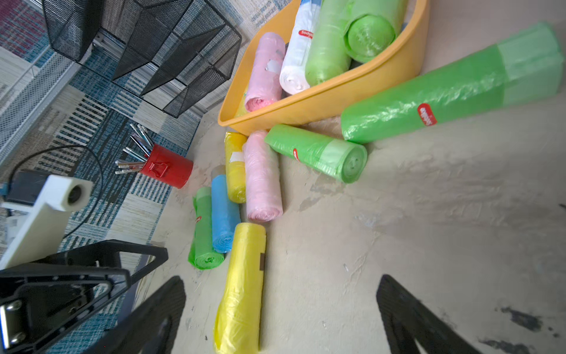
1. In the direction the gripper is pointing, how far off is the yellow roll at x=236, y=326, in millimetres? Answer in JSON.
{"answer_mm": 62}
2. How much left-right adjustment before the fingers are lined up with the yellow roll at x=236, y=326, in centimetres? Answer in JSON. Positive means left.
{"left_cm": 4.7}
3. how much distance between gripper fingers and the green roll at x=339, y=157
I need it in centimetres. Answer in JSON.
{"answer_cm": 14.6}
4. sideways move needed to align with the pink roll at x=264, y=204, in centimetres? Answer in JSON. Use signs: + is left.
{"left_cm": 2.2}
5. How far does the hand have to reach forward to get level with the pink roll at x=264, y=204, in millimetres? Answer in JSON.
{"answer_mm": 158}
